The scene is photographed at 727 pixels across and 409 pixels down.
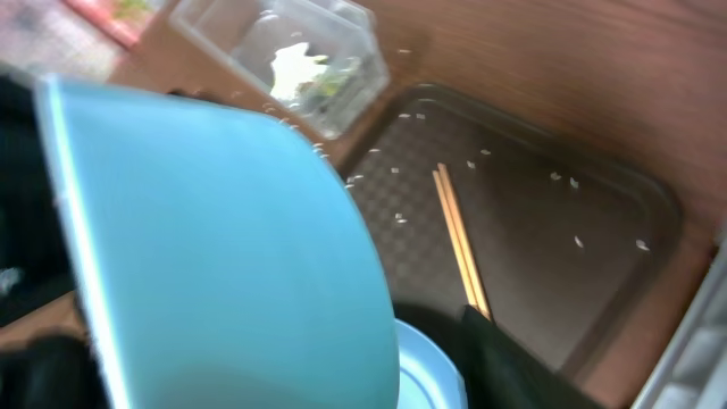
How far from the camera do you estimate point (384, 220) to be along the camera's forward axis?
1.292ft

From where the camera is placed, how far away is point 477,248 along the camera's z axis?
0.35 meters

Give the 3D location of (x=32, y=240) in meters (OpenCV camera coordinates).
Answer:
(-0.096, 0.011, 0.107)

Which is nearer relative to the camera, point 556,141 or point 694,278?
point 694,278

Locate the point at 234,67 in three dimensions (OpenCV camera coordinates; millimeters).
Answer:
(-200, -215, 585)

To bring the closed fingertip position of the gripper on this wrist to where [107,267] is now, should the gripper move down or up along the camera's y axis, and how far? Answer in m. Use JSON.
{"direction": "up", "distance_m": 0.026}

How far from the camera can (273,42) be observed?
0.57 meters

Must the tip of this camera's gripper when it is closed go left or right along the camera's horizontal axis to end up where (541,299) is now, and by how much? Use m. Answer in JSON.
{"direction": "right", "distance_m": 0.154}

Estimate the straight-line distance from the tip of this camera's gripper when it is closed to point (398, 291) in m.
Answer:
0.28

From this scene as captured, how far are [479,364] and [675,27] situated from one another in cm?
43.9

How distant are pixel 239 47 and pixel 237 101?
111 mm

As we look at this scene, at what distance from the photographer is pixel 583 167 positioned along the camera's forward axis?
0.34 metres

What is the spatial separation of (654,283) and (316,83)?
0.34 meters

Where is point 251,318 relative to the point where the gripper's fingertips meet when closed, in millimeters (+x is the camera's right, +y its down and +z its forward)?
(-18, -16, -34)

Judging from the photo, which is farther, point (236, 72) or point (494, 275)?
point (236, 72)

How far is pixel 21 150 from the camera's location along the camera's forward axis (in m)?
0.10

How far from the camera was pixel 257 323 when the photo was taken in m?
0.06

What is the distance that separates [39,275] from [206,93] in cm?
54.3

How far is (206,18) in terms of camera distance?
57.7cm

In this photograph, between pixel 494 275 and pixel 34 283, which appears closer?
pixel 34 283

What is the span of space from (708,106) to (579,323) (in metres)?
0.22

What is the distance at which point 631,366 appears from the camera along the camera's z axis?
0.28 m

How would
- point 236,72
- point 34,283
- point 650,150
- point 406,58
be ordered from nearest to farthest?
point 34,283, point 650,150, point 406,58, point 236,72

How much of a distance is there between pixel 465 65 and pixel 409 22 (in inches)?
4.33

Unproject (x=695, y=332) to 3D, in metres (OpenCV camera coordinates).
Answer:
(0.210, 0.081, 0.229)

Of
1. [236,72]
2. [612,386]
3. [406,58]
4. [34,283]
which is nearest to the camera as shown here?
[34,283]

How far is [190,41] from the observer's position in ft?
2.18
